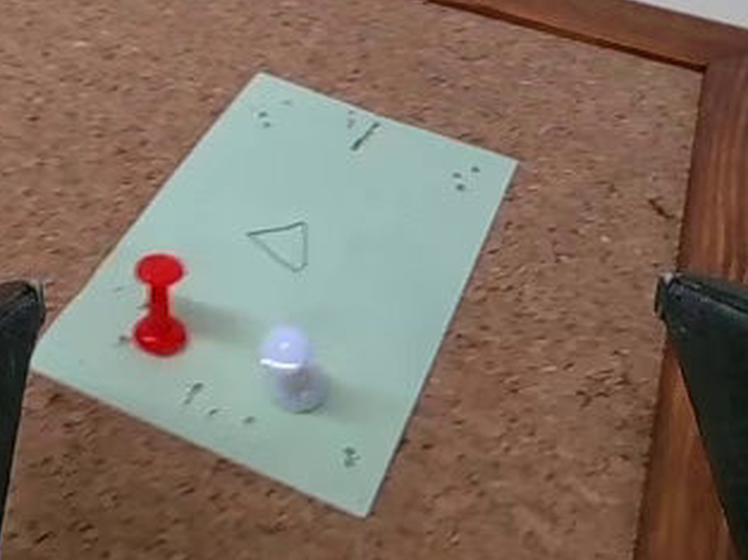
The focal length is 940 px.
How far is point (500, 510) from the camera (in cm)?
11.6
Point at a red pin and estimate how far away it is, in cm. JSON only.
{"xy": [158, 305], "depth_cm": 12.8}
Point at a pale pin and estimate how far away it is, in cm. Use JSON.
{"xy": [290, 367], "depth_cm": 12.5}
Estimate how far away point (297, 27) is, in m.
0.191
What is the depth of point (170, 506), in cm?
11.5
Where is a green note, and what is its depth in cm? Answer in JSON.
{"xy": [276, 290], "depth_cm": 14.0}
